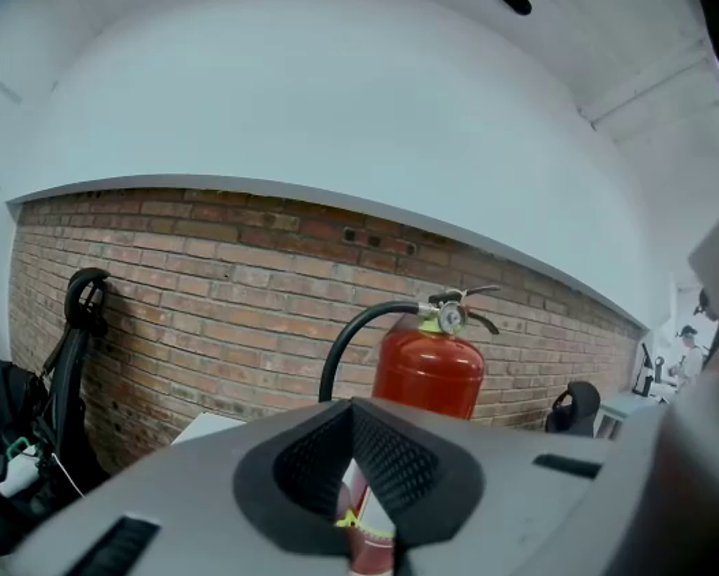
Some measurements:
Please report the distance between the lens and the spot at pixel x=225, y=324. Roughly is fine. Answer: 533 mm
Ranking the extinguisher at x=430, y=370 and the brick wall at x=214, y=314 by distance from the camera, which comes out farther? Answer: the brick wall
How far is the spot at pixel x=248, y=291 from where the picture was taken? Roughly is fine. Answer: 550 mm
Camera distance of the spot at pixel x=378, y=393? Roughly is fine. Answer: 220 mm
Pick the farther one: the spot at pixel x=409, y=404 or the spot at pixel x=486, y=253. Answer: the spot at pixel x=486, y=253
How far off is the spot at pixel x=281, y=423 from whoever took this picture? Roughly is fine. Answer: 75 mm
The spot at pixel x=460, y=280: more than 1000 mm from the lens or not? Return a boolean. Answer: false
